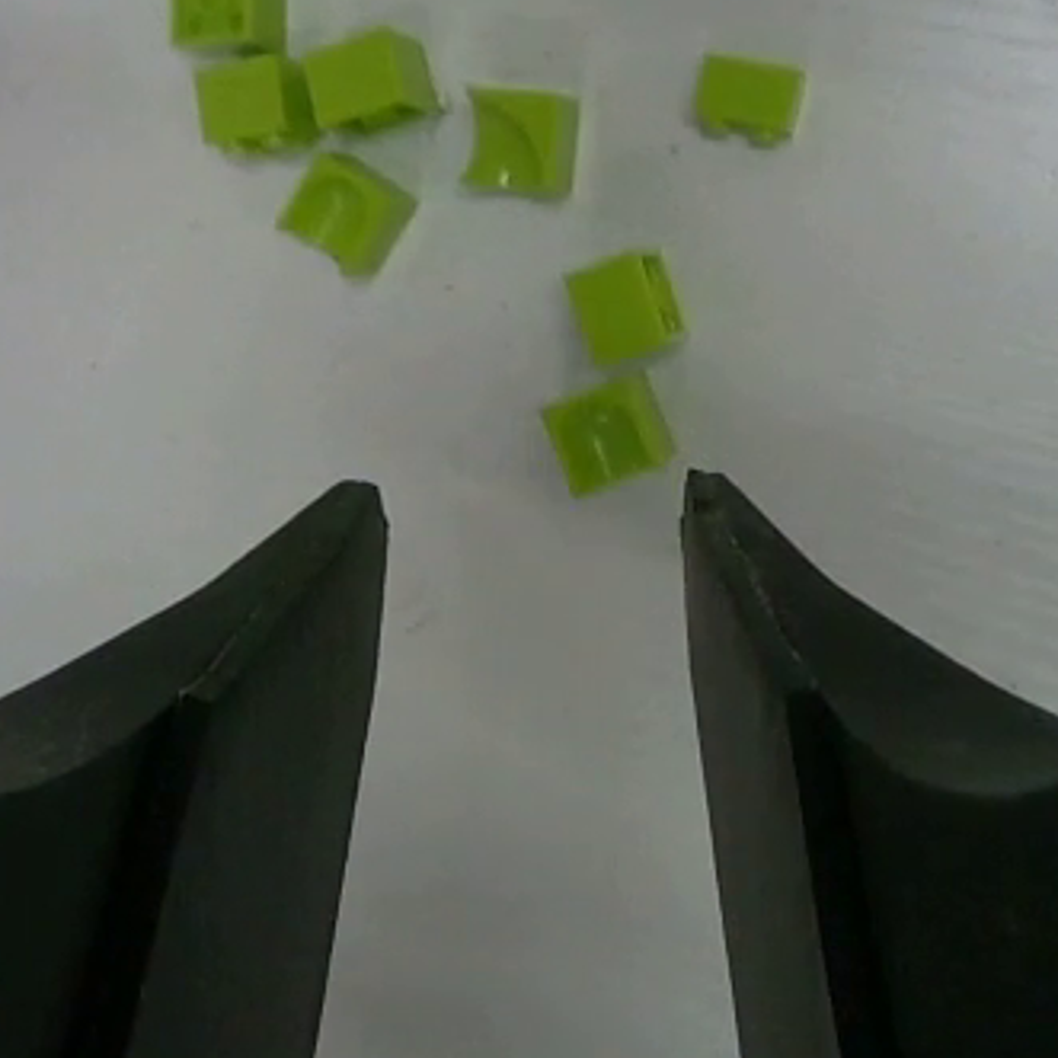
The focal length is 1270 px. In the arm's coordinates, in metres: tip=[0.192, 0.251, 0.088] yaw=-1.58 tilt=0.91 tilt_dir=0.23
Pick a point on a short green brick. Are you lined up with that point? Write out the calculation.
Short green brick: pixel (608, 436)
Going straight down, the gripper lands at: (648, 462)
Offset right in the picture ≈ -0.007 m
Offset up in the picture ≈ 0.005 m
Picture right, in the arm's axes = (cos(yaw), sin(yaw)) = (cos(-1.58), sin(-1.58)) = (-0.009, -1.000)
Picture up, in the arm's axes = (-sin(yaw), cos(yaw)) = (1.000, -0.009)
Move = offset right × picture right + offset up × picture up = -0.007 × (-0.009, -1.000) + 0.005 × (1.000, -0.009) = (0.005, 0.007) m
Goal = tip + move = (0.192, 0.251) + (0.005, 0.007) = (0.197, 0.258) m
Distance to move = √(0.005² + 0.007²) = 0.009 m
Lined up (within 0.02 m)? 0.009 < 0.02, so yes
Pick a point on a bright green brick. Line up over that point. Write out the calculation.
Bright green brick: pixel (346, 206)
Going straight down, the gripper lands at: (648, 462)
Offset right in the picture ≈ -0.051 m
Offset up in the picture ≈ 0.044 m
Picture right, in the arm's axes = (cos(yaw), sin(yaw)) = (cos(-1.58), sin(-1.58)) = (-0.009, -1.000)
Picture up, in the arm's axes = (-sin(yaw), cos(yaw)) = (1.000, -0.009)
Move = offset right × picture right + offset up × picture up = -0.051 × (-0.009, -1.000) + 0.044 × (1.000, -0.009) = (0.044, 0.051) m
Goal = tip + move = (0.192, 0.251) + (0.044, 0.051) = (0.236, 0.302) m
Distance to move = √(0.044² + 0.051²) = 0.067 m
Lined up already (within 0.02 m)? 0.067 ≥ 0.02, so no
